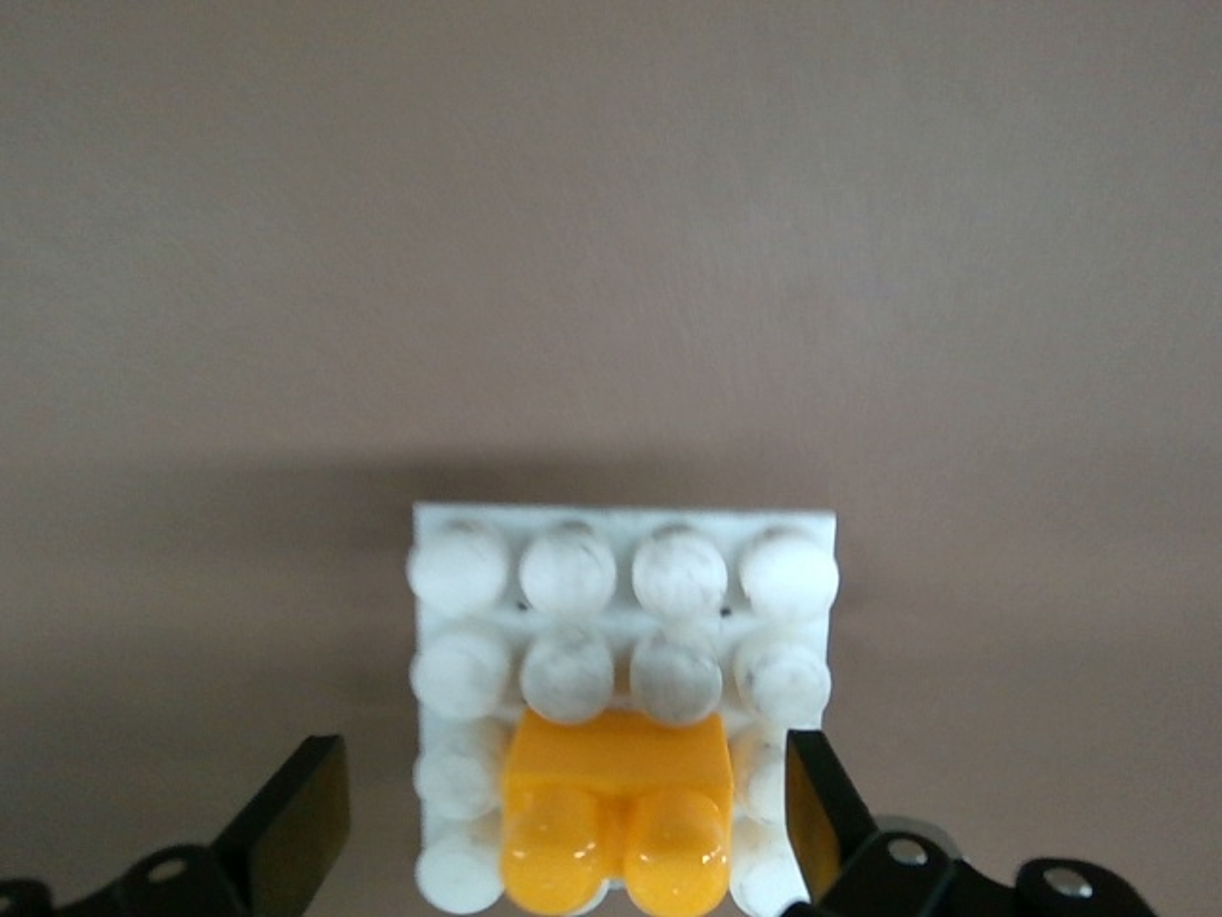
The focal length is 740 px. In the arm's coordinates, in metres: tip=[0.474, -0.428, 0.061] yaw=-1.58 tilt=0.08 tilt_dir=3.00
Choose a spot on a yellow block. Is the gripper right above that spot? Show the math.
Yellow block: pixel (615, 810)
Where the gripper would land: (581, 665)
Error right in the picture ~ 0.010 m
Error up in the picture ~ -0.024 m
Picture right, in the arm's axes = (cos(yaw), sin(yaw)) = (cos(-1.58), sin(-1.58)) = (-0.009, -1.000)
Picture up, in the arm's axes = (-sin(yaw), cos(yaw)) = (1.000, -0.009)
Move = error right * picture right + error up * picture up = 0.010 * (-0.009, -1.000) + (-0.024) * (1.000, -0.009) = (-0.024, -0.010) m
Goal = tip + move = (0.474, -0.428) + (-0.024, -0.010) = (0.450, -0.438) m
Length of the move = sqrt((-0.024)**2 + (-0.010)**2) = 0.026 m
Lined up (within 0.02 m)? 0.026 >= 0.02, so no
